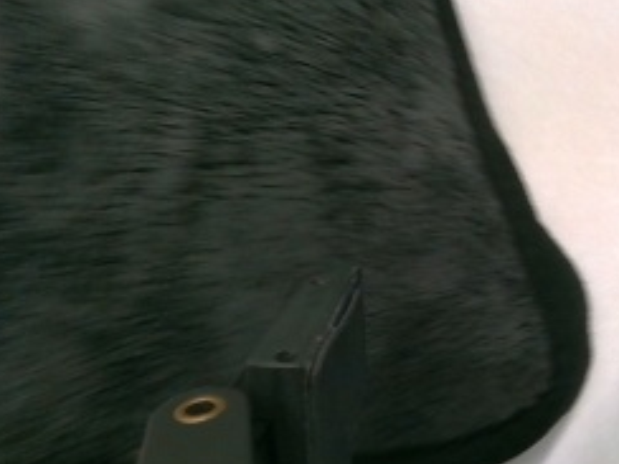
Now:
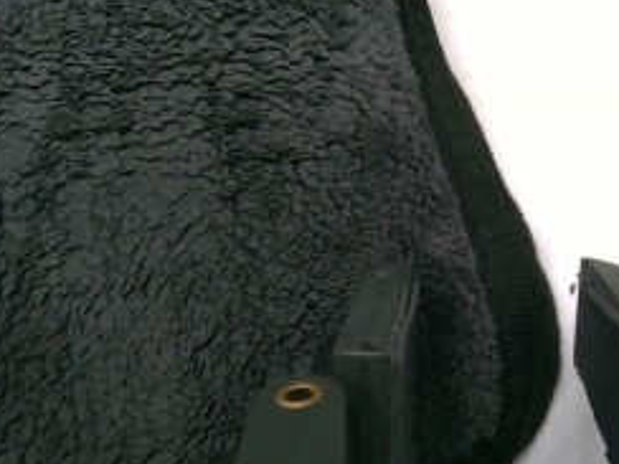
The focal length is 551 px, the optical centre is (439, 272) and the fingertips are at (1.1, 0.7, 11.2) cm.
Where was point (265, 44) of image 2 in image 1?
[353, 101]
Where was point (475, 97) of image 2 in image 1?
[516, 147]
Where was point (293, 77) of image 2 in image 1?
[376, 127]
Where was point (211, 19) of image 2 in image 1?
[311, 80]
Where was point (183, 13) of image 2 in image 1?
[289, 75]
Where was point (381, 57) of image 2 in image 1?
[443, 114]
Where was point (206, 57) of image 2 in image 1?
[309, 109]
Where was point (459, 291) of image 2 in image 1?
[511, 294]
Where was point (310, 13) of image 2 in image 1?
[387, 79]
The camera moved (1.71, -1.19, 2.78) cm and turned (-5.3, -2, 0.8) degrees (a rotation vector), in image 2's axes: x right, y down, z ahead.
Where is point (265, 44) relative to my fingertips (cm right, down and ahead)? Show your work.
Same point in image 1: (353, 101)
Lens distortion: small
Corrected for the turn = (353, 101) rotated by (5.3, 2, -0.8) degrees = (367, 45)
Shift in x = 367 - 265 = 102 px
Pixels from centre = 367 - 439 = -72 px
Depth = (focal length * move right - pixels from centre * move ahead) / shift = (551 * 1.71 - (-72) * 2.78) / 102 = (942.21 - (-200.16)) / 102 = 1142.37 / 102 = 11.2 cm
Right of the camera = (x - centre x) * depth / focal length = (265 - 439) * 11.2 / 551 = -3.5 cm
Down from the camera = (y - centre y) * depth / focal length = (44 - 272) * 11.2 / 551 = -4.6 cm
From the fingertips = (right, down, depth) - fingertips = (-3.5, -4.6, 11.2) - (1.1, 0.7, 11.2) = (-4.6, -5.3, 0.0) cm
Between the fingers? no
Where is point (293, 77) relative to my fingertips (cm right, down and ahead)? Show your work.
Same point in image 1: (376, 127)
Lens distortion: small
Corrected for the turn = (376, 127) rotated by (5.3, 2, -0.8) degrees = (391, 72)
Shift in x = 391 - 293 = 98 px
Pixels from centre = 391 - 439 = -48 px
Depth = (focal length * move right - pixels from centre * move ahead) / shift = (551 * 1.71 - (-48) * 2.78) / 98 = (942.21 - (-133.44)) / 98 = 1075.65 / 98 = 11.0 cm
Right of the camera = (x - centre x) * depth / focal length = (293 - 439) * 11.0 / 551 = -2.9 cm
Down from the camera = (y - centre y) * depth / focal length = (77 - 272) * 11.0 / 551 = -3.9 cm
From the fingertips = (right, down, depth) - fingertips = (-2.9, -3.9, 11.0) - (1.1, 0.7, 11.2) = (-4.0, -4.6, -0.2) cm
Between the fingers? no
